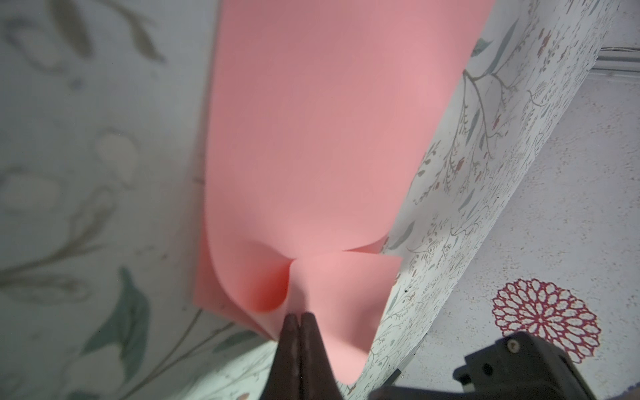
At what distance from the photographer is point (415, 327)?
40.7 centimetres

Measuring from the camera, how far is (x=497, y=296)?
1.900ft

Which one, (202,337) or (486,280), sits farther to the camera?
(486,280)

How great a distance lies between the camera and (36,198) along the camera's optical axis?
0.033 meters

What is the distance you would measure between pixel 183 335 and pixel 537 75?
0.302 m

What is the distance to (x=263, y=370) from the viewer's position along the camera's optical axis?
100mm

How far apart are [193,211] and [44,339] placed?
3.3cm

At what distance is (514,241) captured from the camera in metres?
0.568

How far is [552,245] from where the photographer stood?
52.4cm

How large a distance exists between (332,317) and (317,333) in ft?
0.129

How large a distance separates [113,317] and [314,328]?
0.060 meters

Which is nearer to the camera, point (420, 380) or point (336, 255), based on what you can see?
point (336, 255)

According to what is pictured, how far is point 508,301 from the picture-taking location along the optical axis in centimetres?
56.5

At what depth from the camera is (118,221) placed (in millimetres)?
41

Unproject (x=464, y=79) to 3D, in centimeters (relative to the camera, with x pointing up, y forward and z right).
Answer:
(5.3, 10.6, 7.8)

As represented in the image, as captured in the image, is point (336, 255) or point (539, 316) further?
point (539, 316)

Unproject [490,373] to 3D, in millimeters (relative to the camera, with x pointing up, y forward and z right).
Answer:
(-103, 140, 119)

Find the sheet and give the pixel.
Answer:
(312, 138)
